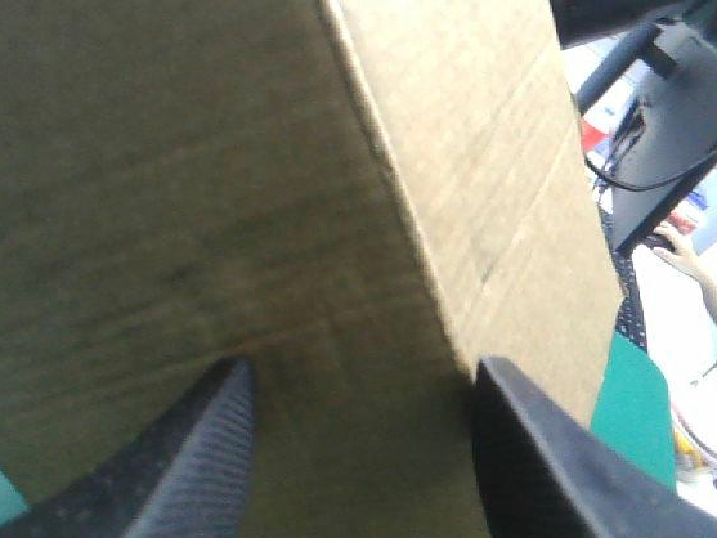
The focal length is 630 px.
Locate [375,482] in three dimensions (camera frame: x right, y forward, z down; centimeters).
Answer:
(0.3, 12.9, 4.2)

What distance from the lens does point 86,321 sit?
119mm

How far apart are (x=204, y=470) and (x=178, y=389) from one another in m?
0.037

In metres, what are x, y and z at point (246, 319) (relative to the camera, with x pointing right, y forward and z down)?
(-0.020, 0.115, 0.009)

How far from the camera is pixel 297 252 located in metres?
0.108

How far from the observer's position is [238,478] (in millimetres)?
108

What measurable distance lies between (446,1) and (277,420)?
9.5cm

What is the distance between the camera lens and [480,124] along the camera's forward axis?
0.145 metres

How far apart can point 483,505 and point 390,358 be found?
0.031m

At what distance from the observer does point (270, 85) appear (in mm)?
96

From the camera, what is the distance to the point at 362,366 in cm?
11.7

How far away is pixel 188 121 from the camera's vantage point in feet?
0.328

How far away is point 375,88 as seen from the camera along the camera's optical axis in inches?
3.97

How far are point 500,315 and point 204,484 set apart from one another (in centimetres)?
7.5

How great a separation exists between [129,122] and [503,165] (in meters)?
0.091

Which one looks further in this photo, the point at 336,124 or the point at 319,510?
the point at 319,510

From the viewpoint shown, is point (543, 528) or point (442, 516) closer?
point (543, 528)

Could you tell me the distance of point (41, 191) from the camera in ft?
0.356

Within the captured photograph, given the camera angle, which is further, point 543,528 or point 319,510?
point 319,510

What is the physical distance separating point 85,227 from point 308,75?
4.8 cm

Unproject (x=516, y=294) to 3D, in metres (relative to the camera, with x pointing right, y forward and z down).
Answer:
(0.037, 0.151, 0.006)
